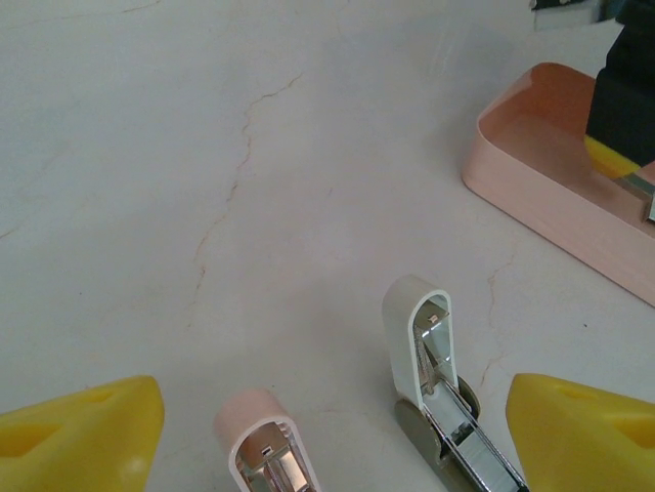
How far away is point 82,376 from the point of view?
0.180 metres

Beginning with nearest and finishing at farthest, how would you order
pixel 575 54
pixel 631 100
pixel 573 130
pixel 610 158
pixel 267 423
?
pixel 267 423 < pixel 631 100 < pixel 610 158 < pixel 573 130 < pixel 575 54

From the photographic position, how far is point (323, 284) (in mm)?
221

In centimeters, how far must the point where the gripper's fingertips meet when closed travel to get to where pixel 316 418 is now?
9.8

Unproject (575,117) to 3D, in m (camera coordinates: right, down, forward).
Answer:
(0.192, -0.099, 0.310)

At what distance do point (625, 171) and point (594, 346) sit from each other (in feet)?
0.338

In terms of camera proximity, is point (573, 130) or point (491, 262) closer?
point (491, 262)

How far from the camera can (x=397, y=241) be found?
0.243 m

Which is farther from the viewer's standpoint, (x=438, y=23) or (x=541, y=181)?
(x=438, y=23)

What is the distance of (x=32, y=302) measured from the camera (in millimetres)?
197

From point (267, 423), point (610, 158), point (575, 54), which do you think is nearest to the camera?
point (267, 423)

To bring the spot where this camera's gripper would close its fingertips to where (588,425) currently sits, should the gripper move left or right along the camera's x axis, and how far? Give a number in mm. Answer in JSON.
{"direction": "right", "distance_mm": 42}

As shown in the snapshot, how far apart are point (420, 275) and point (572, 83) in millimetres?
200

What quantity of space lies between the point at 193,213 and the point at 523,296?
198 millimetres

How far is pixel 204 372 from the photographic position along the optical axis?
18.7cm

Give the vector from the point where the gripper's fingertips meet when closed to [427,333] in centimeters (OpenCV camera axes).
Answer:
(3.6, -0.1, 5.9)

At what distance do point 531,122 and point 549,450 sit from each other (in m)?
0.309

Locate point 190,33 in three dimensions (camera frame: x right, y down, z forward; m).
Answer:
(-0.120, -0.185, 0.349)

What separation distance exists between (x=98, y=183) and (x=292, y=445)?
0.202 metres

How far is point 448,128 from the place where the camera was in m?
0.311

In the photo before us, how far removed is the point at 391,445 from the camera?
0.178m

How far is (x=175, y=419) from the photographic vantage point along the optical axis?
174mm

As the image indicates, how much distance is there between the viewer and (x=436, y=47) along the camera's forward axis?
0.381m

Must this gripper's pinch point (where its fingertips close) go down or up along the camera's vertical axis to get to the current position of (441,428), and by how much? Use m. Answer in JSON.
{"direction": "down", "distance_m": 0.039}

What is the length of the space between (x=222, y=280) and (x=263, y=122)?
0.434 ft

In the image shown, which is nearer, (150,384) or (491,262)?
(150,384)

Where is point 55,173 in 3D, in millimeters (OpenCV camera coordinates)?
(-168, -44, 245)
